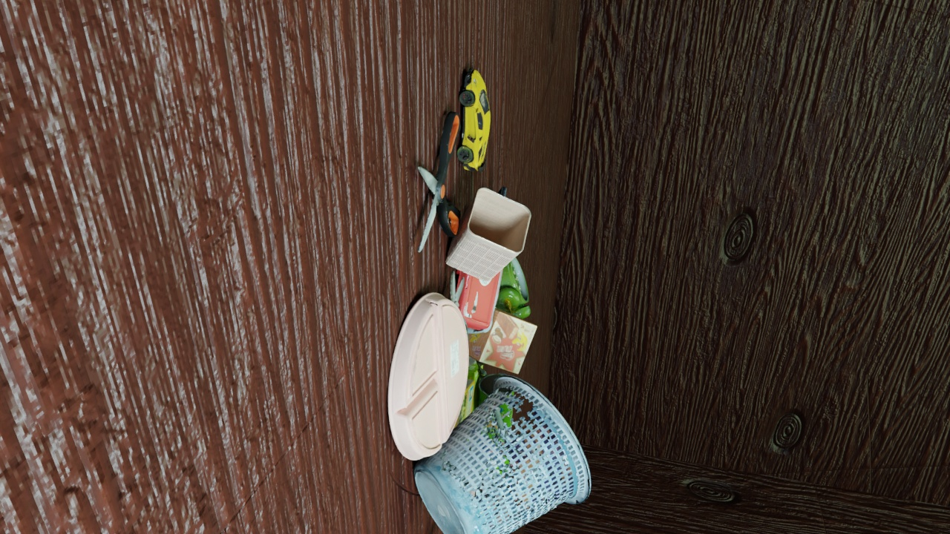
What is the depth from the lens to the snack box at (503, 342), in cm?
121.0
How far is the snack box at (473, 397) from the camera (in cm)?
133.2
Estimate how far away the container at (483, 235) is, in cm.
103.0
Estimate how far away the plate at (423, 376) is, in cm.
93.6
